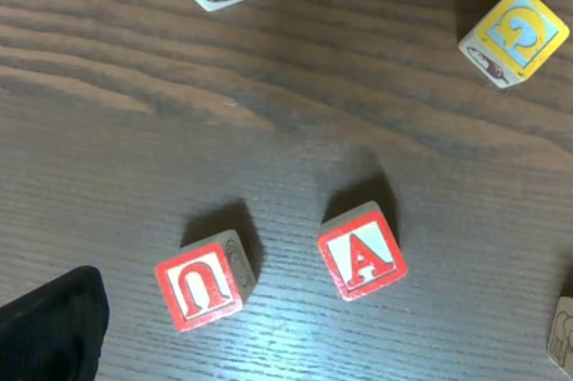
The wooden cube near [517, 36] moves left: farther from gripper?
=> Nope.
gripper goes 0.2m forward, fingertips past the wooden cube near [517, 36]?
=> Yep.
